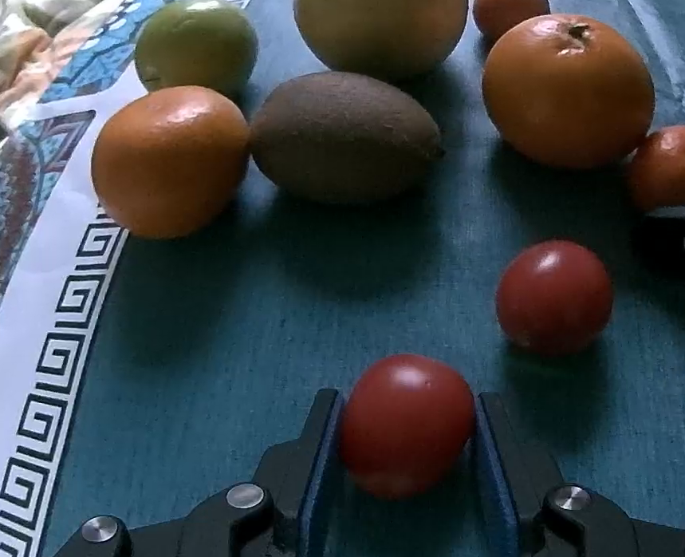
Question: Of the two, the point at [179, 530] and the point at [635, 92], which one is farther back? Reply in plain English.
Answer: Between the point at [635, 92] and the point at [179, 530], the one that lies farther from the camera is the point at [635, 92].

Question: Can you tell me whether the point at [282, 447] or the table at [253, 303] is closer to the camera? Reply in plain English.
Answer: Of the table at [253, 303] and the point at [282, 447], the one nearer the lens is the point at [282, 447].

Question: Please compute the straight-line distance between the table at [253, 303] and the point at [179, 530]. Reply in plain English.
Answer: The segment joining the table at [253, 303] and the point at [179, 530] has a length of 8.7 centimetres.

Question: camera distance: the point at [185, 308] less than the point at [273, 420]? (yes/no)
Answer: No

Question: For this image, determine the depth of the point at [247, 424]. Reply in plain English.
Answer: The picture puts the point at [247, 424] at a depth of 13.5 centimetres.

